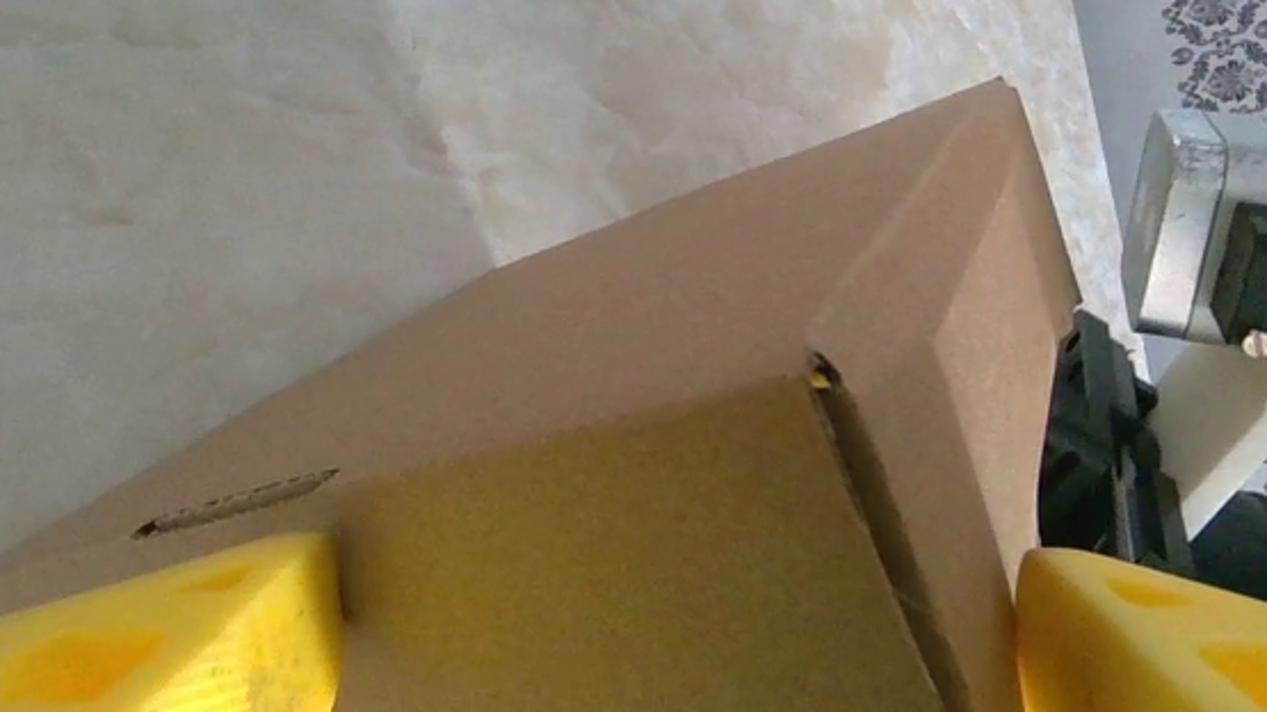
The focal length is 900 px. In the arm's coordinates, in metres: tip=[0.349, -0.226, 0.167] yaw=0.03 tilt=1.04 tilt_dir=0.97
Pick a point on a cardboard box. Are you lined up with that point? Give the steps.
Cardboard box: pixel (649, 567)
Going straight down, the gripper lands at: (679, 588)
Error right in the picture ~ -0.016 m
Error up in the picture ~ 0.001 m
Picture right, in the arm's axes = (cos(yaw), sin(yaw)) = (cos(0.03), sin(0.03)) = (1.000, 0.030)
Picture up, in the arm's axes = (-sin(yaw), cos(yaw)) = (-0.030, 1.000)
Move = error right * picture right + error up * picture up = -0.016 * (1.000, 0.030) + 0.001 * (-0.030, 1.000) = (-0.016, 0.001) m
New position = tip + move = (0.349, -0.226) + (-0.016, 0.001) = (0.333, -0.225) m
Length of the move = sqrt((-0.016)**2 + 0.001**2) = 0.016 m
Lined up (within 0.02 m)? 0.016 < 0.02, so yes
